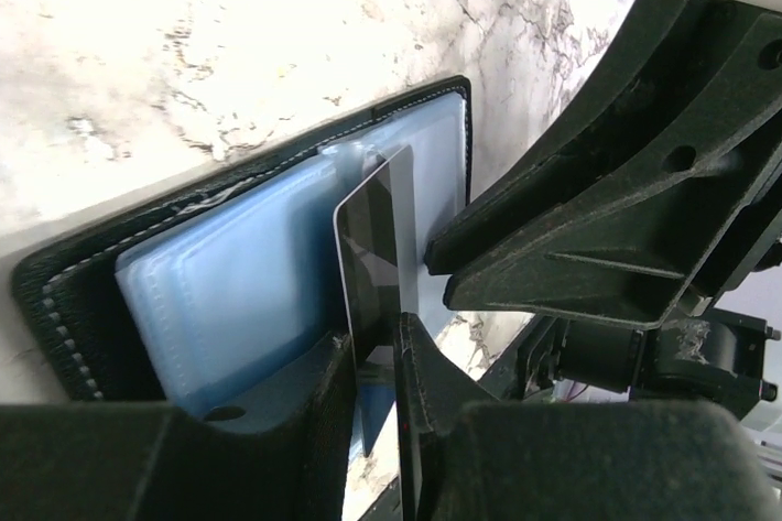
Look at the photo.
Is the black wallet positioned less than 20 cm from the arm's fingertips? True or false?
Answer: true
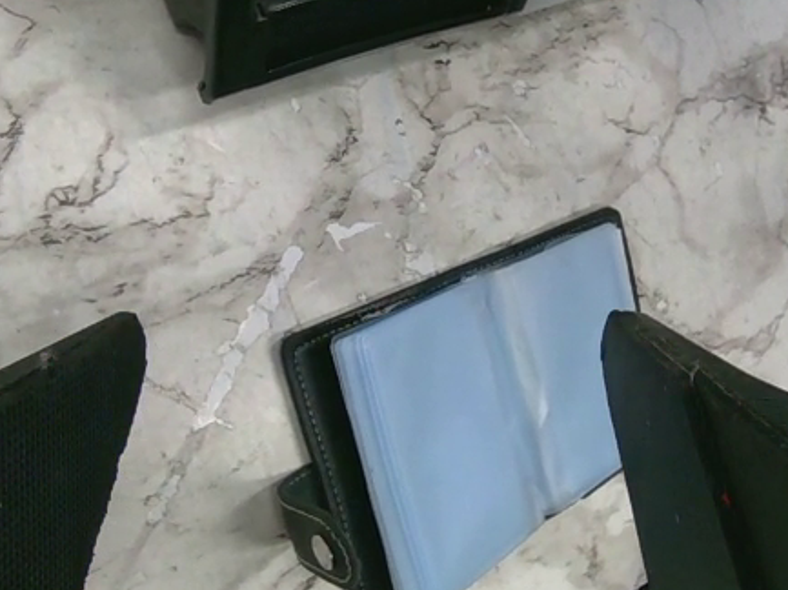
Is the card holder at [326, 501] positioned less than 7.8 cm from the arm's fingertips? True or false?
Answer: false
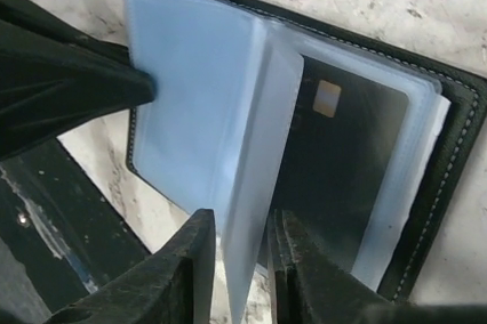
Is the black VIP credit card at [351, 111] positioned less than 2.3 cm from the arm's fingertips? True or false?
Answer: false
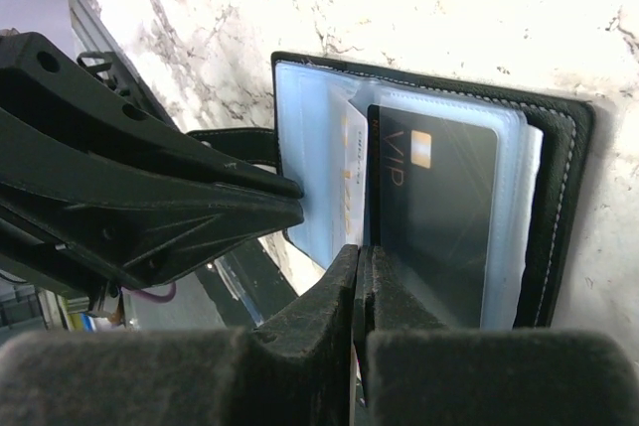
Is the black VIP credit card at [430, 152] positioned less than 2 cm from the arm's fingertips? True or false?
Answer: false
